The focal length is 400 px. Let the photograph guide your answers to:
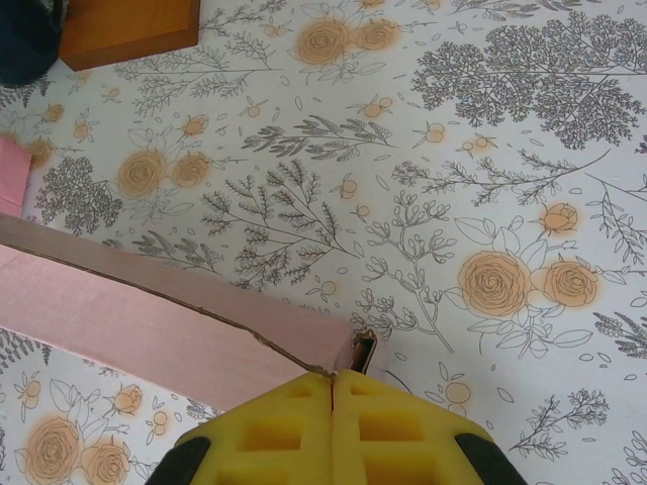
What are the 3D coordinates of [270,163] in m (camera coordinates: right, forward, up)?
(-0.040, 0.282, 0.056)

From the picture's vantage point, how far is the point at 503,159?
0.822ft

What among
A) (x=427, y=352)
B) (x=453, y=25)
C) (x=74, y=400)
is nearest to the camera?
(x=427, y=352)

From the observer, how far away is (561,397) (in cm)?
20.5

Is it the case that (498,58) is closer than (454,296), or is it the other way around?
(454,296)

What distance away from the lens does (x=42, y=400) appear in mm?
259

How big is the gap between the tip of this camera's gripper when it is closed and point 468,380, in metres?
0.15

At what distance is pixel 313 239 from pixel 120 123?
19.6 centimetres

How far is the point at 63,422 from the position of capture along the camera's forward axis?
25.2 centimetres

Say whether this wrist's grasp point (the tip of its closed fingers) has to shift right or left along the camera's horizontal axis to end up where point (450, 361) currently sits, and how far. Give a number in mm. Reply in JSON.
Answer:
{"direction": "right", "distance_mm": 68}

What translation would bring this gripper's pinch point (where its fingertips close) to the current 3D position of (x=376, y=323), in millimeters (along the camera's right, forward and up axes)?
(28, 141, -13)

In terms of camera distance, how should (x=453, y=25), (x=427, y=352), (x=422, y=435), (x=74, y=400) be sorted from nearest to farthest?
(x=422, y=435) < (x=427, y=352) < (x=74, y=400) < (x=453, y=25)

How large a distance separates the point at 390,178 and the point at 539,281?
10.9cm

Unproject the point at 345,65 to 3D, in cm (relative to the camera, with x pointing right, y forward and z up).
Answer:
(1.4, 29.6, 13.3)

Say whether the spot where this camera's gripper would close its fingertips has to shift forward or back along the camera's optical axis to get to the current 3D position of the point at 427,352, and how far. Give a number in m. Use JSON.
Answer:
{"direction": "forward", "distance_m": 0.131}

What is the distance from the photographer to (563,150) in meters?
0.24

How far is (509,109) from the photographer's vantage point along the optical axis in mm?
260

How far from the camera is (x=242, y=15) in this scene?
331 mm

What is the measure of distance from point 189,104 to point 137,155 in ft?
0.19

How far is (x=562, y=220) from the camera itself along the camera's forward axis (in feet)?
0.76

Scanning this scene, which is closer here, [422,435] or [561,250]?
[422,435]

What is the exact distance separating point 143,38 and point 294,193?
19.2cm

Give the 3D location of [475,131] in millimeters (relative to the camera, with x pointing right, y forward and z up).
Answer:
(99, 260, 73)

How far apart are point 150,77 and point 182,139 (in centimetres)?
7.6

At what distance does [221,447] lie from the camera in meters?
0.06

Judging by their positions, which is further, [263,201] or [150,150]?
[150,150]

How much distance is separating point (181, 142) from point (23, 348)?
0.18 meters
